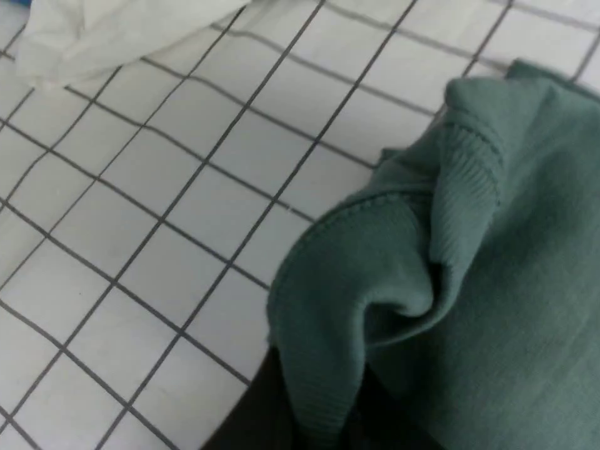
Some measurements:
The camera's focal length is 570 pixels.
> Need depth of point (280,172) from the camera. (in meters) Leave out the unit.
0.30
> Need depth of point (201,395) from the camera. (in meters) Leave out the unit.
0.25
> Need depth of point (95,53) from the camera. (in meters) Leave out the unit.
0.36
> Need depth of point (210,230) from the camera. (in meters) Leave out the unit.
0.29
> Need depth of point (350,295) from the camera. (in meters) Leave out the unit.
0.10
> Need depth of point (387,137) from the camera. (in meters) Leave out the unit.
0.29
